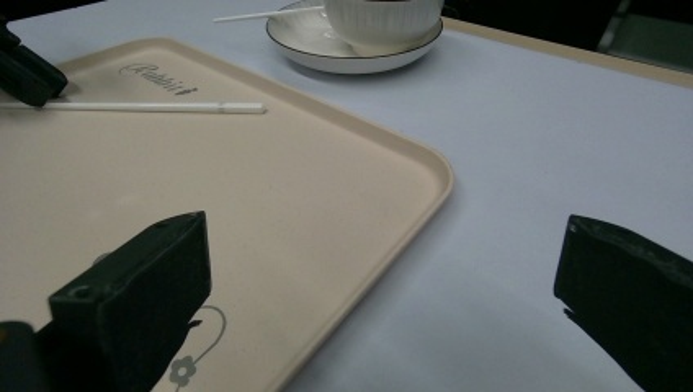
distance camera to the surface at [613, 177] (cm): 23.3
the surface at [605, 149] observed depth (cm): 25.4
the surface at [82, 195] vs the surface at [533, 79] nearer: surface at [82, 195]
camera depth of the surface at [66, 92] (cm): 32.4
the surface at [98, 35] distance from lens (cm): 42.7
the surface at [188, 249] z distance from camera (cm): 7.7
